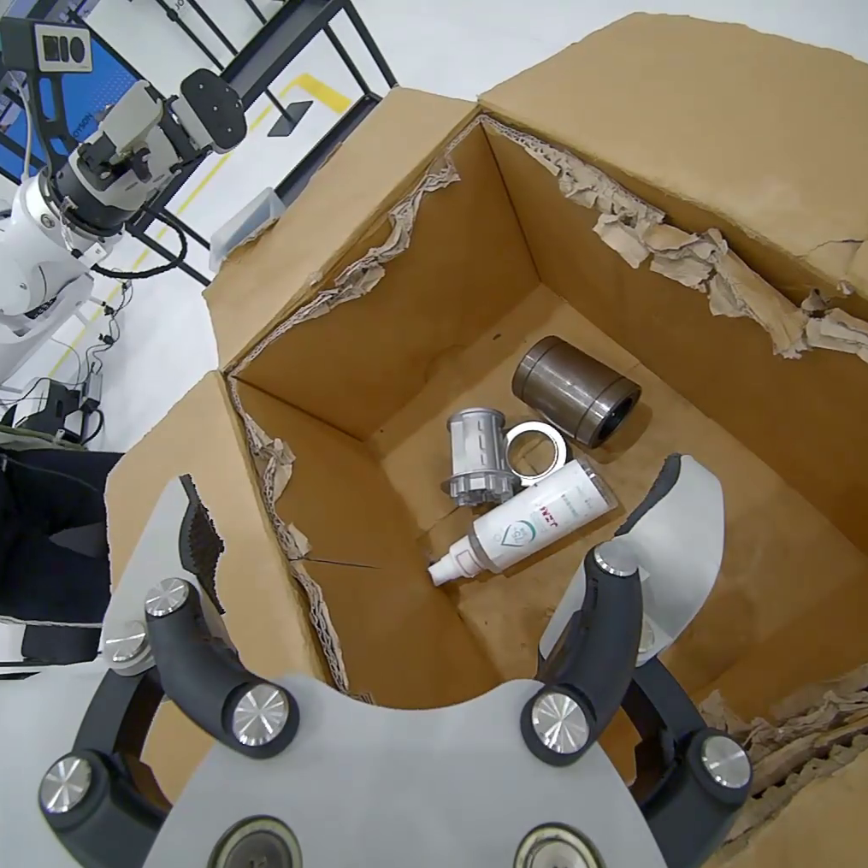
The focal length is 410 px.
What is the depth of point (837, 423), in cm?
16.2
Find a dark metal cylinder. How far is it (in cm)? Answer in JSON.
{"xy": [576, 391], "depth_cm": 27.0}
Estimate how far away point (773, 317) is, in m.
0.133
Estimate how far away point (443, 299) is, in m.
0.330
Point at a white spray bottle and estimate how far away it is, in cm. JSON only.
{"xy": [539, 522], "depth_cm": 27.0}
